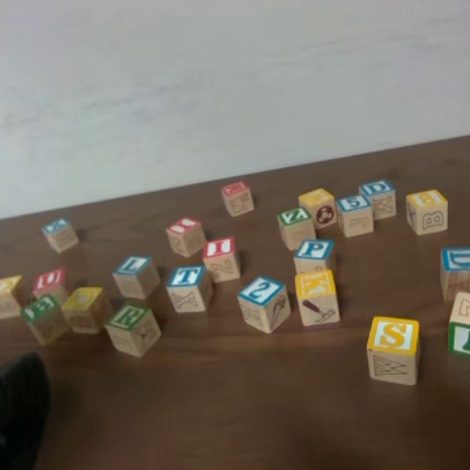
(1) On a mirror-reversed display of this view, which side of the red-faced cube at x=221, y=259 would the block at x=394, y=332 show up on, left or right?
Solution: left
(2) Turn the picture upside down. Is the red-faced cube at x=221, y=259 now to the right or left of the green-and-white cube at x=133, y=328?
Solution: left
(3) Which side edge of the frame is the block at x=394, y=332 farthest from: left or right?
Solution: left
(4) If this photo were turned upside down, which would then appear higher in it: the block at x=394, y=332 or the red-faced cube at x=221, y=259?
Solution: the block
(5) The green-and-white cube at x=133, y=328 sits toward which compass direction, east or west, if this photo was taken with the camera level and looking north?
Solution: west
